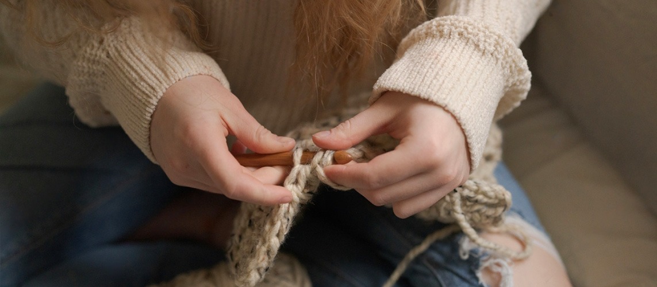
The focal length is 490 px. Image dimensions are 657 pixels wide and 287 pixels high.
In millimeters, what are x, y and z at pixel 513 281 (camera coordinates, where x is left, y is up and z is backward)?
(-211, -158, -560)

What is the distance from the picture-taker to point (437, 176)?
17.5 inches

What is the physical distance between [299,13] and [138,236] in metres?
0.44

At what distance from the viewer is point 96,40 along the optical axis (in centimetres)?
52

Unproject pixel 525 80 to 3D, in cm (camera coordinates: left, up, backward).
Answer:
(-21, 7, -53)

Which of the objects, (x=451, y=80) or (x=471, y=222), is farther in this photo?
(x=471, y=222)

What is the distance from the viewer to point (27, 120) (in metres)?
0.73

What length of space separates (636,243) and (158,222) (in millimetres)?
703

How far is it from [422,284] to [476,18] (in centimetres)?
32

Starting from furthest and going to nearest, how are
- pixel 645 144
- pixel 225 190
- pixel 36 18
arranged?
pixel 645 144
pixel 36 18
pixel 225 190

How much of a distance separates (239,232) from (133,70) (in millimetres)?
212

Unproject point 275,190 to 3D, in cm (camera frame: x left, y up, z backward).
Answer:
(5, -4, -44)

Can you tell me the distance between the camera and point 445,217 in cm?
56

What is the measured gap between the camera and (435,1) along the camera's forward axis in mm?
641

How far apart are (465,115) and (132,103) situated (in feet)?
1.10

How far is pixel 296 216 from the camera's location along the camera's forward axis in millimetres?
624

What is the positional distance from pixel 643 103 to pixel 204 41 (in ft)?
1.90

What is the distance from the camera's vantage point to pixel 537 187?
2.58 ft

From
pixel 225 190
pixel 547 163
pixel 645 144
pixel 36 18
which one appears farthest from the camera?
pixel 547 163

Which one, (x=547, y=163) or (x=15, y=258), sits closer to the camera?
(x=15, y=258)

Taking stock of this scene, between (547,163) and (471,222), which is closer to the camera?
(471,222)

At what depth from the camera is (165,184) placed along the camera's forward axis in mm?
732

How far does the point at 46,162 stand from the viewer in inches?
26.8
